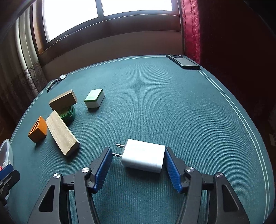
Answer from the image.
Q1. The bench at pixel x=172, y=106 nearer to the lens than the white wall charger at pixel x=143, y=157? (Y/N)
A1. N

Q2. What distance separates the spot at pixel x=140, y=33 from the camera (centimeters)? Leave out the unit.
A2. 45.4

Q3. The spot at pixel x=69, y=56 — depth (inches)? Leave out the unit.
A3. 19.8

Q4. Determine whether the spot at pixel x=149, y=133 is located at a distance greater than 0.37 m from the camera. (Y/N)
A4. N

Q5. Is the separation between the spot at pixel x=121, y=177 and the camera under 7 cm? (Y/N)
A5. N

